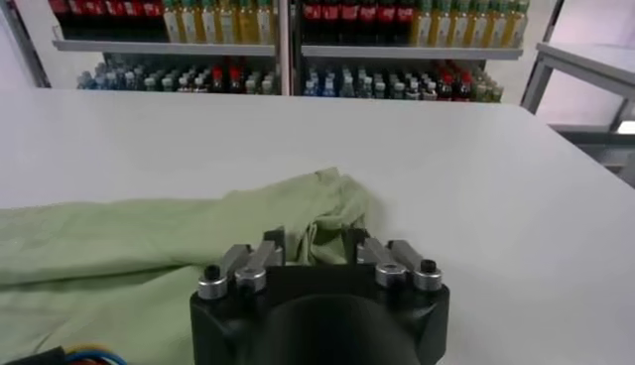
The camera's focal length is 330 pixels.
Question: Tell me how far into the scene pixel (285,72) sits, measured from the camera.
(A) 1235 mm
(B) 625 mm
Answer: (A) 1235 mm

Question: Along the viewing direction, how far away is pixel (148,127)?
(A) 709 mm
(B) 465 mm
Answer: (B) 465 mm

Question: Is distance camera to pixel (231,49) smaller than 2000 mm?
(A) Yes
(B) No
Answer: (A) Yes

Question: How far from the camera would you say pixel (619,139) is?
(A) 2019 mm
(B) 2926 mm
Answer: (A) 2019 mm

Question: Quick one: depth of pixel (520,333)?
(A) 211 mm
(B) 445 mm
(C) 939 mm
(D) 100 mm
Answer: (A) 211 mm

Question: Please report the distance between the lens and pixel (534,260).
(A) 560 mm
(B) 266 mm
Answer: (B) 266 mm

